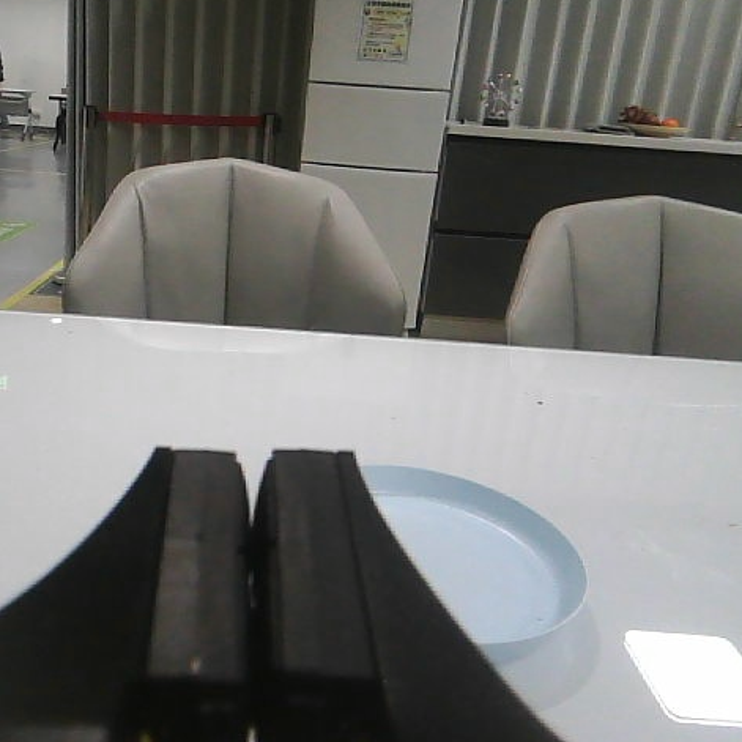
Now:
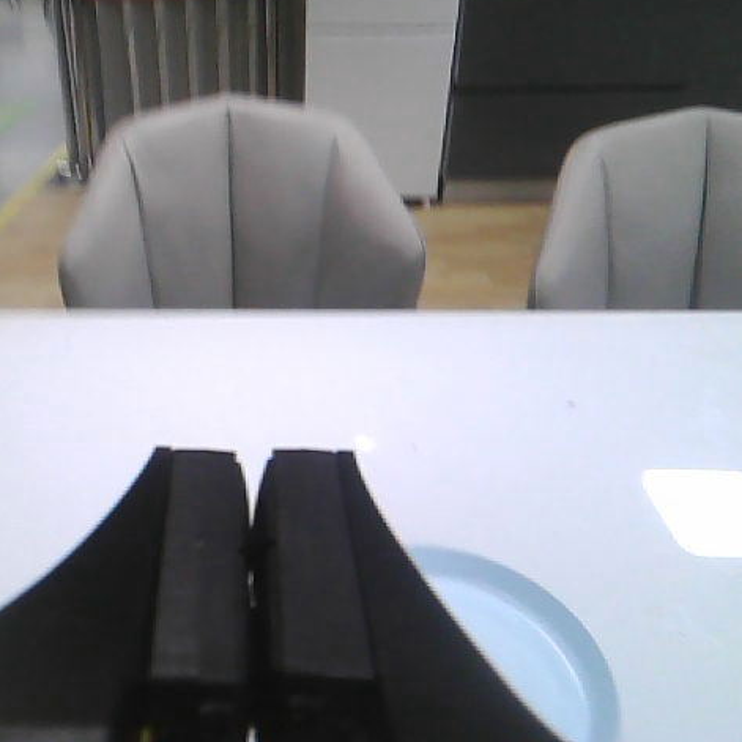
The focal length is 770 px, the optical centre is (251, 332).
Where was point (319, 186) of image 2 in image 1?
[310, 239]
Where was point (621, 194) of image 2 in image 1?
[585, 260]
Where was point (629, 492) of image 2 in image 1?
[591, 455]
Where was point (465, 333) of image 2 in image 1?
[441, 350]
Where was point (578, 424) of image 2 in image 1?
[545, 411]
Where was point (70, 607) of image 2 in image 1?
on the gripper
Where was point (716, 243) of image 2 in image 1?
[672, 312]
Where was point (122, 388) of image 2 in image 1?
[118, 358]
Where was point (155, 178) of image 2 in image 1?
[160, 219]
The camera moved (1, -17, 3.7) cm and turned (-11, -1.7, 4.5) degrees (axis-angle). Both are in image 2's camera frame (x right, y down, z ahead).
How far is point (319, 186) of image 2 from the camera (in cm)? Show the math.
Match in image 1: (310, 239)
Lens distortion: small
Without the rotation = (310, 239) rotated by (11, 1.7, -4.5) degrees = (322, 78)
Disparity in y = 78 - 186 = -108 px
Pixels from centre = 78 - 332 = -254 px
Depth = (focal length * move down - pixels from centre * move ahead) / disparity = (770 * (-17) - (-254) * 3.7) / (-108) = (-13090 - (-939.8)) / (-108) = -12150.2 / (-108) = 112.5 cm
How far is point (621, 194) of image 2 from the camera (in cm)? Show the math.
Match in image 1: (585, 260)
Lens distortion: small
Without the rotation = (585, 260) rotated by (11, 1.7, -4.5) degrees = (614, 75)
Disparity in y = 75 - 194 = -119 px
Pixels from centre = 75 - 332 = -257 px
Depth = (focal length * move down - pixels from centre * move ahead) / disparity = (770 * (-17) - (-257) * 3.7) / (-119) = (-13090 - (-950.9)) / (-119) = -12139.1 / (-119) = 102.0 cm
